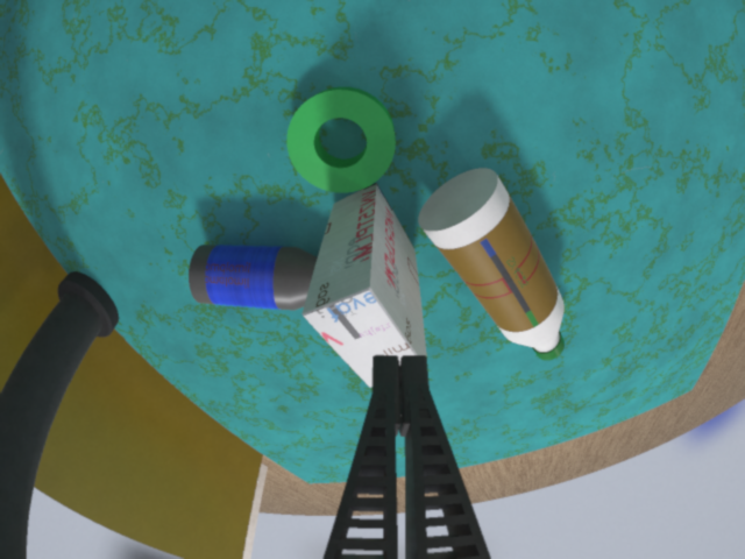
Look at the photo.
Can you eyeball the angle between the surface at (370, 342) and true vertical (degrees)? 90
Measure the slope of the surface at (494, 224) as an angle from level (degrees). 24
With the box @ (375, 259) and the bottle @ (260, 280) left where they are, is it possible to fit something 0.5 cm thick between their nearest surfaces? Yes
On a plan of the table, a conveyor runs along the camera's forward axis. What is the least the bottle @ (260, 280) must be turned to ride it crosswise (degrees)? 2
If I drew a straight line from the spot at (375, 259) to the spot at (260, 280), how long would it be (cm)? 10.5
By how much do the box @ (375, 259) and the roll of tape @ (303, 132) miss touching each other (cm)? 0.6
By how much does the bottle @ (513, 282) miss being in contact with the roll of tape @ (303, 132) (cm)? 3.6
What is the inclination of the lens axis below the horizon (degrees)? 52
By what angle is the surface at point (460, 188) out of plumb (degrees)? 0
